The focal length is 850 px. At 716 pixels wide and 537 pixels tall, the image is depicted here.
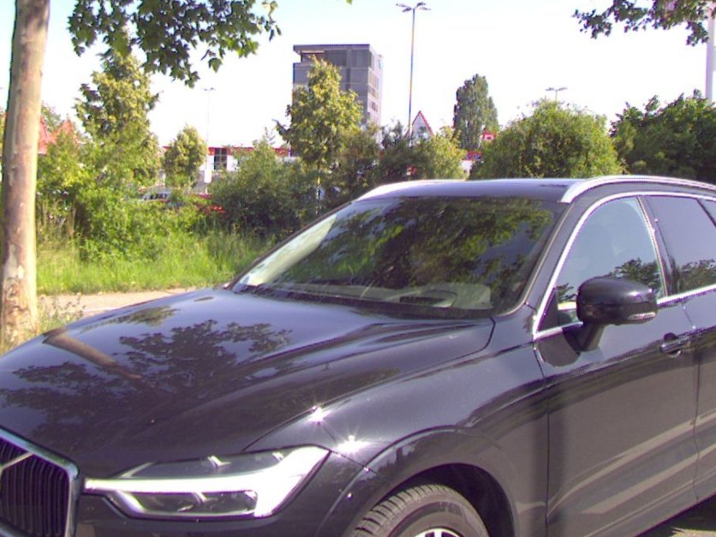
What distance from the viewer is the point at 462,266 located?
467cm

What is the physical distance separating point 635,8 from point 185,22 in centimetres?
1179

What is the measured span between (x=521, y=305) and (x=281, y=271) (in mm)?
1139

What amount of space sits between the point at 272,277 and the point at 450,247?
0.98m

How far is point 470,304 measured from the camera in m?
4.45

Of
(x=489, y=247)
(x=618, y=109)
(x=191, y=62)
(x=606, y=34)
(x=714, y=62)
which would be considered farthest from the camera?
(x=714, y=62)

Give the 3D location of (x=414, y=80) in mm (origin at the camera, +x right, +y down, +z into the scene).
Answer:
(3129, -10476, 49199)

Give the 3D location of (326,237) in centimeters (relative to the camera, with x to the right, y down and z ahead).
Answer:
(-16, -15, 420)

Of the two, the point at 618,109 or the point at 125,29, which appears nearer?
the point at 125,29

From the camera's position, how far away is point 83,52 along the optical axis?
32.1 feet

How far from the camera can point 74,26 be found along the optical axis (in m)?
9.48

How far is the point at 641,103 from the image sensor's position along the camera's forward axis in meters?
32.2

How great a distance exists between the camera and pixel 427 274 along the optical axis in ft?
15.0

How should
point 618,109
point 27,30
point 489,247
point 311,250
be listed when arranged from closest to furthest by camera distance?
point 311,250, point 489,247, point 27,30, point 618,109

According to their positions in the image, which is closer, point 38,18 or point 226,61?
point 38,18

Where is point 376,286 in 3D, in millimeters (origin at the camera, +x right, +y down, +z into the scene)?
(87, 87, 4533)

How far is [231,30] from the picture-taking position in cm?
847

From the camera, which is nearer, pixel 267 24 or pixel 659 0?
pixel 267 24

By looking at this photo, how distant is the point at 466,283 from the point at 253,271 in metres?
1.11

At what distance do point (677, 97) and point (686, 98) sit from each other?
91cm

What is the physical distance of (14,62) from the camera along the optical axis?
5693 millimetres

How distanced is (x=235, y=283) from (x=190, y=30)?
5170 mm

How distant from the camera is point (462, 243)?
14.9 ft
